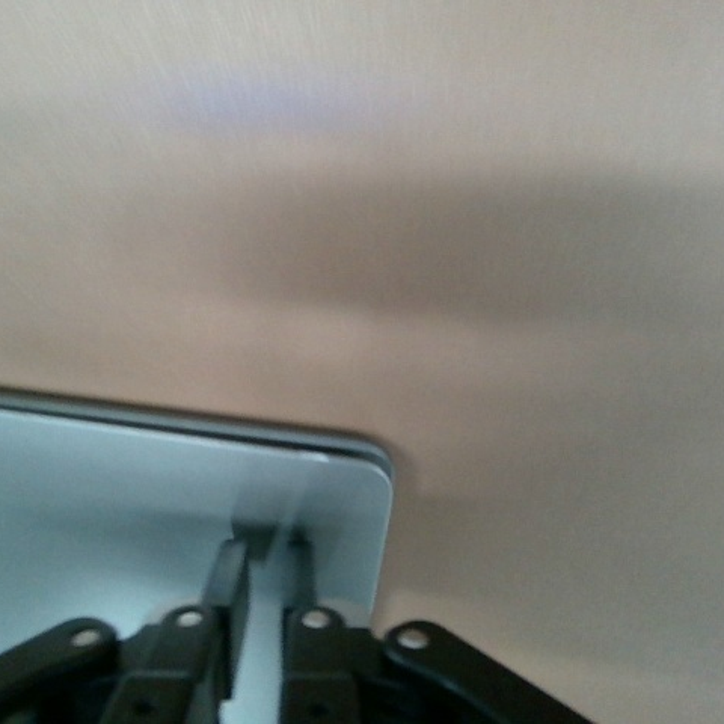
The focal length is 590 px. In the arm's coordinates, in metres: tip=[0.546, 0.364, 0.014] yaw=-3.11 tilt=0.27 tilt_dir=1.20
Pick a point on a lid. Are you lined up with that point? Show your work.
Lid: pixel (50, 500)
Where the gripper would land: (273, 561)
Gap right in the picture: about -0.065 m
Gap up in the picture: about 0.017 m
Picture right, in the arm's axes = (cos(yaw), sin(yaw)) = (cos(-3.11), sin(-3.11)) = (-1.000, -0.032)
Picture up, in the arm's axes = (-sin(yaw), cos(yaw)) = (0.032, -1.000)
Move = gap right * picture right + gap up * picture up = -0.065 * (-1.000, -0.032) + 0.017 * (0.032, -1.000) = (0.066, -0.015) m
Goal = tip + move = (0.546, 0.364) + (0.066, -0.015) = (0.612, 0.349) m
Distance to move = sqrt(0.066^2 + (-0.015)^2) = 0.068 m
Lined up (within 0.02 m)? 0.068 >= 0.02, so no
